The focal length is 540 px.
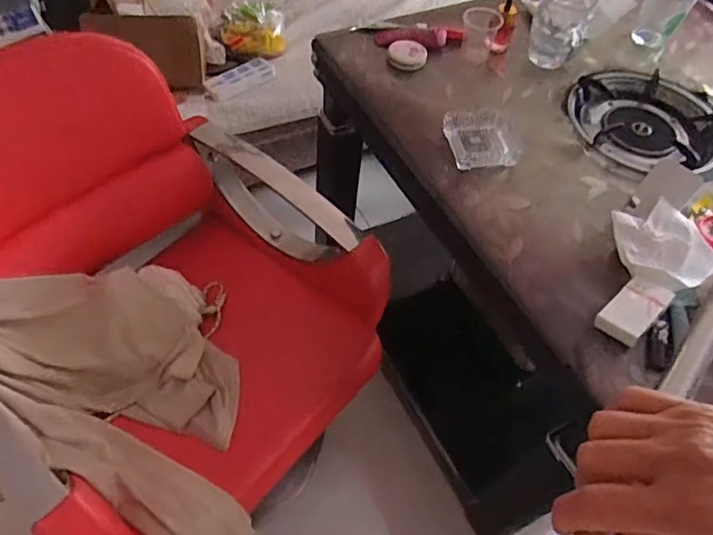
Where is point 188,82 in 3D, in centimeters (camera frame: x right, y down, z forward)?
(-42.7, -46.9, 137.2)

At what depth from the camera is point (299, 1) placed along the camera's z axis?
1612 millimetres

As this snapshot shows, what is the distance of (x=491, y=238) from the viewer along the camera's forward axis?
76.5 cm

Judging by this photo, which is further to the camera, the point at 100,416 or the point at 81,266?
the point at 81,266

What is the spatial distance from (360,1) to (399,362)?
3.725 feet

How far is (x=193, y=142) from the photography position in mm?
1032

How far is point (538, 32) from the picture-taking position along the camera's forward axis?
0.97 metres

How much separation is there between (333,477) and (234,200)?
2.217 ft

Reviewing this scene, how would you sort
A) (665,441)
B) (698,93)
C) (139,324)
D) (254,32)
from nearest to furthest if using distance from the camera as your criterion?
(665,441)
(139,324)
(698,93)
(254,32)

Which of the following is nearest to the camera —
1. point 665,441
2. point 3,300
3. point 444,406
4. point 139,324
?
point 665,441

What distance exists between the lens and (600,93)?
1000 mm

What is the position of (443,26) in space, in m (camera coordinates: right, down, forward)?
(0.164, -0.456, 1.021)

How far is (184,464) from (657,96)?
1.06 metres

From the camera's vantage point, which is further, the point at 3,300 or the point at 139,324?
the point at 139,324

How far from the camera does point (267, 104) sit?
1.39 metres

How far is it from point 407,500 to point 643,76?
101.3 cm

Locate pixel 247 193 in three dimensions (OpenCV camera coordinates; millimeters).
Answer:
(-221, -150, 1098)

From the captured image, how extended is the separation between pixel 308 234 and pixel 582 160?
20.31 inches

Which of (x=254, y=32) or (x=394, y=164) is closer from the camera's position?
(x=394, y=164)

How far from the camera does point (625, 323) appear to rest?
2.217 feet

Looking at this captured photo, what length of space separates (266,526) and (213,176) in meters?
0.77

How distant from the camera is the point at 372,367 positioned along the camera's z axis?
40.29 inches

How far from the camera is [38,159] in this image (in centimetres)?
86.4
